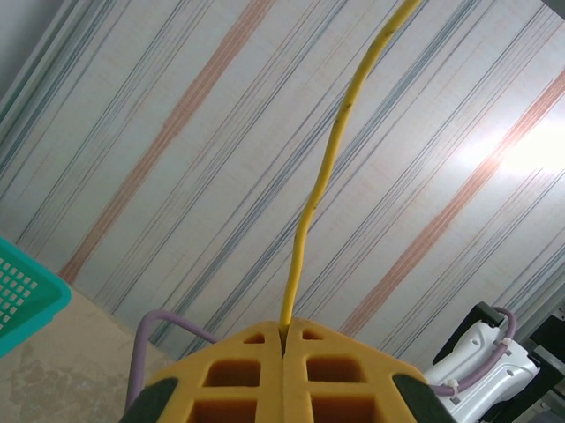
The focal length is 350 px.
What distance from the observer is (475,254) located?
2.235 ft

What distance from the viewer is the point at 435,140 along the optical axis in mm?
654

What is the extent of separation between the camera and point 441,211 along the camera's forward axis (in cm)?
67.1

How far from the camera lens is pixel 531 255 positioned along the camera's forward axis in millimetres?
679

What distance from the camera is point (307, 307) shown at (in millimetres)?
701

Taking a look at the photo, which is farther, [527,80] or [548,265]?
[548,265]

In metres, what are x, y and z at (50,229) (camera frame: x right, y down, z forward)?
(-0.460, 0.041, 0.687)

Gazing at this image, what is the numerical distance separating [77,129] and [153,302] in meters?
0.374

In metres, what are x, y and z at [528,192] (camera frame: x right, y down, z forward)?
(0.485, -0.033, 0.663)

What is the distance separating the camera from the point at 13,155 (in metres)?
0.667

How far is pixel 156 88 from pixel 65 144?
21.0cm

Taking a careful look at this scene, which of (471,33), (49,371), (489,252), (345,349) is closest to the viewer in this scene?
(345,349)

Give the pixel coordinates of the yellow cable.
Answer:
(309, 211)

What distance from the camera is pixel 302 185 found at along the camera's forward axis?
0.670m

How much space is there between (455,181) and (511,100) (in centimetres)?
18.1

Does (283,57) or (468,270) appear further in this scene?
(468,270)

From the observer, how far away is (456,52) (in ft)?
2.076

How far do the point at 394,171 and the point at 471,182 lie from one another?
154 mm
